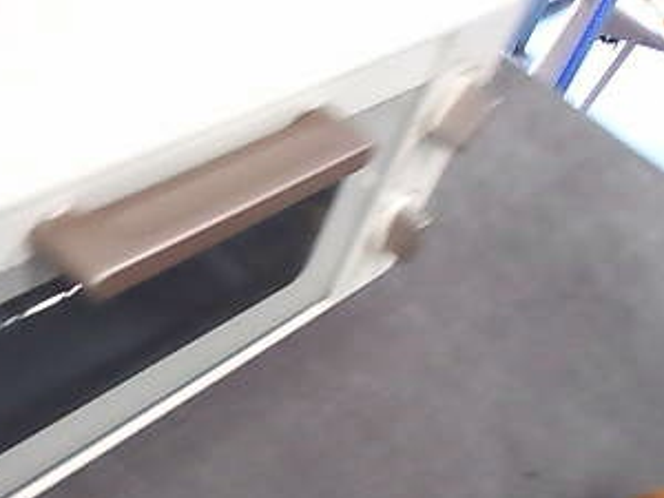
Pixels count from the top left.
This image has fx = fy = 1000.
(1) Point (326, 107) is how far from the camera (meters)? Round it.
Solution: The distance from the camera to point (326, 107) is 0.38 m.
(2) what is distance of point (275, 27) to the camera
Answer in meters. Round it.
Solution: The camera depth at point (275, 27) is 0.38 m.
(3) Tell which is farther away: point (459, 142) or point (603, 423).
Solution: Comparing point (459, 142) with point (603, 423), the object at greater depth is point (603, 423).
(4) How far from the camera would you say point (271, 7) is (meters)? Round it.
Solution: The distance between the lens and point (271, 7) is 0.39 m.
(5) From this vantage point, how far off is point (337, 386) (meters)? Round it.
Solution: The depth of point (337, 386) is 0.54 m.
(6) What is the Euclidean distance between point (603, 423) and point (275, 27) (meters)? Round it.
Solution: In the real scene, point (603, 423) and point (275, 27) are separated by 0.33 m, point to point.
